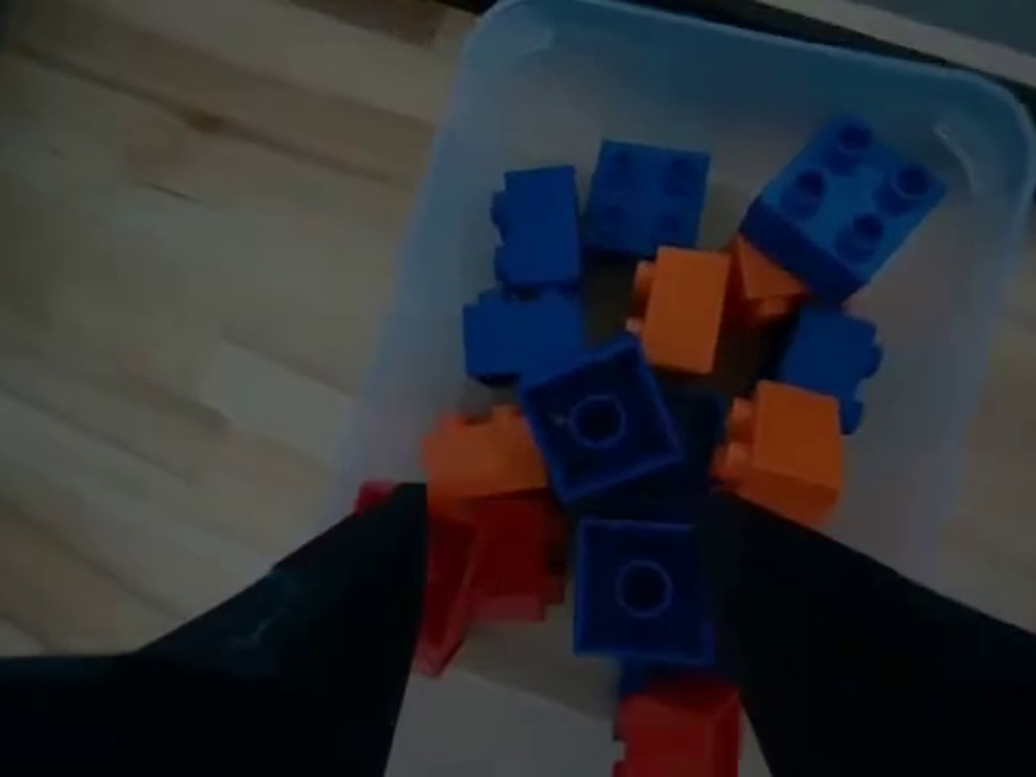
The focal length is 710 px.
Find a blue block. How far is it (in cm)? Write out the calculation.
Location: (834, 214)
Endpoints: (790, 163), (892, 253)
Span in pixels = √((892 - 790)² + (253 - 163)²) = 136 px
Actual span ≈ 3.1 cm
Distance = focal length · actual span / span in pixels = 710 · 3.1 / 136 = 16.2 cm
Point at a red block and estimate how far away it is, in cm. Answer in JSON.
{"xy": [680, 719], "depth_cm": 15.5}
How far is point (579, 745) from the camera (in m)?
0.210
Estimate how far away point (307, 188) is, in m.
0.234
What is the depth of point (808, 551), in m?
0.081
